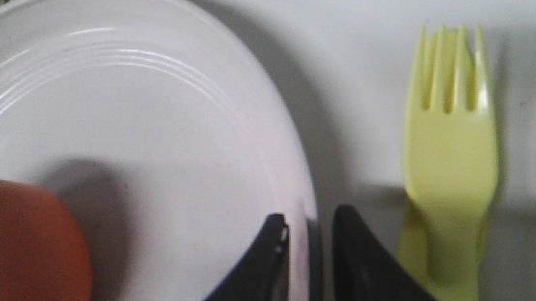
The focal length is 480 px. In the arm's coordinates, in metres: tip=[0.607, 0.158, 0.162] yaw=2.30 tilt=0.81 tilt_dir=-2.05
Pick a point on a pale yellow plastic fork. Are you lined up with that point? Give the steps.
Pale yellow plastic fork: pixel (448, 175)
Spot straight below the gripper: (319, 246)
Offset right in the image ~ 0.031 m
Offset up in the image ~ 0.018 m
Image right, in the arm's axes = (cos(yaw), sin(yaw)) = (cos(2.30), sin(2.30)) = (-0.666, 0.746)
Image up, in the arm's axes = (-sin(yaw), cos(yaw)) = (-0.746, -0.666)
Move = offset right * image right + offset up * image up = 0.031 * (-0.666, 0.746) + 0.018 * (-0.746, -0.666) = (-0.034, 0.011) m
New position = tip + move = (0.607, 0.158) + (-0.034, 0.011) = (0.573, 0.169) m
Distance to move = sqrt((-0.034)**2 + 0.011**2) = 0.036 m
Lined up (within 0.02 m)? 0.036 >= 0.02, so no
